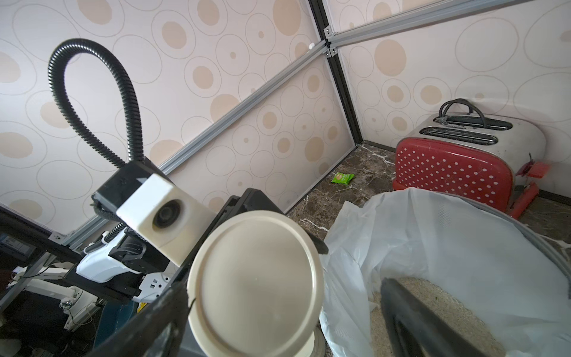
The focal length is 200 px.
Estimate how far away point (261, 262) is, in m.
0.127
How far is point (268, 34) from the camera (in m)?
0.643
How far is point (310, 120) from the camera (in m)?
0.826
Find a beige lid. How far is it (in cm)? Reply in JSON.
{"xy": [254, 285], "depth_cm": 12.2}
